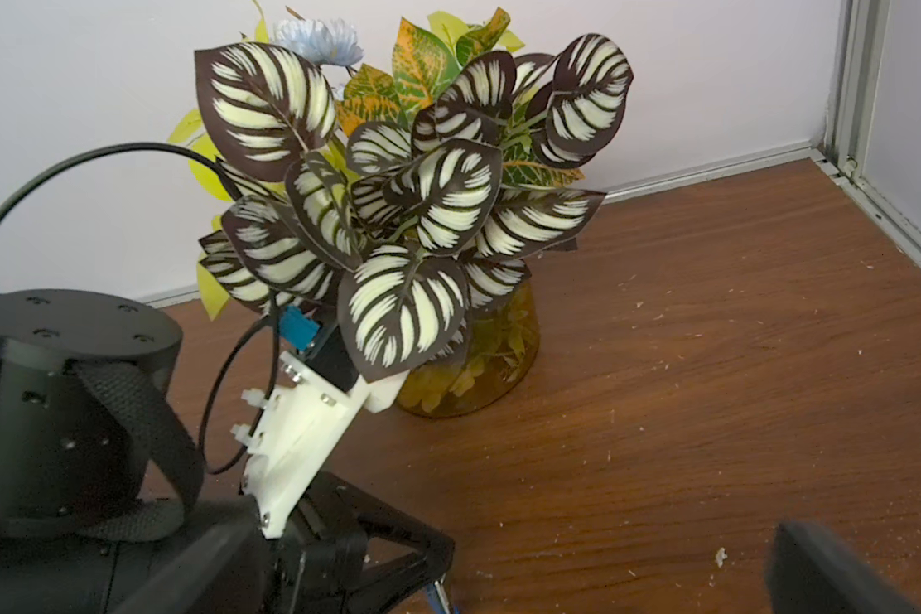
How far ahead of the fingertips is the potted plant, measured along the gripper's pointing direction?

approx. 17.5 cm

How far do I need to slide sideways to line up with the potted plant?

left 4.3 cm

